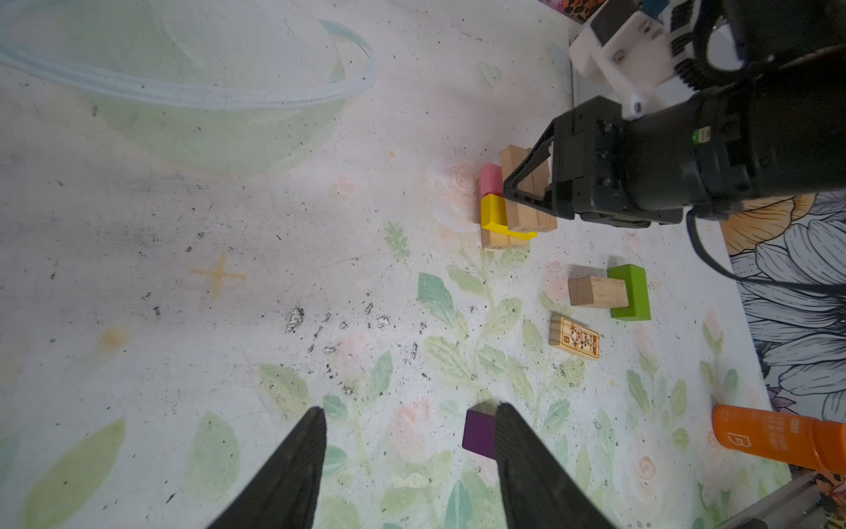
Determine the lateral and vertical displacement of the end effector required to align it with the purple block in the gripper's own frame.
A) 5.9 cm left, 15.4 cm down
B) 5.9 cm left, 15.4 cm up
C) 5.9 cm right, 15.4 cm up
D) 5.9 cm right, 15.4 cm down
D
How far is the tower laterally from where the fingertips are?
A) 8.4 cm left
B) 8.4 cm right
B
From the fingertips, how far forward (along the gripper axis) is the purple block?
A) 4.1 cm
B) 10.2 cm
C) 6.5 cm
B
